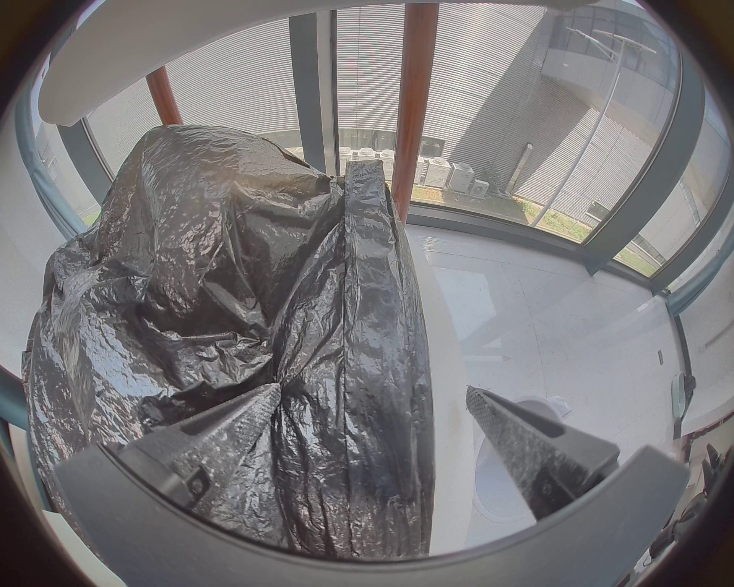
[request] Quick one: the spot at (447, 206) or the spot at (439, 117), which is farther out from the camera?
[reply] spot at (447, 206)
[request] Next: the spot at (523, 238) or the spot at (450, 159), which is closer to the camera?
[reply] spot at (450, 159)
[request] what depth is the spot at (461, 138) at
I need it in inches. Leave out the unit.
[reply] 21.0
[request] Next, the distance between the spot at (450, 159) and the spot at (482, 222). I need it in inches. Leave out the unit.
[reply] 12.6
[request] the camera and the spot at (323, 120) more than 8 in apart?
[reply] Yes
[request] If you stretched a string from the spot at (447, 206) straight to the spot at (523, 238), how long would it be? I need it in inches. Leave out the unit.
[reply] 16.3
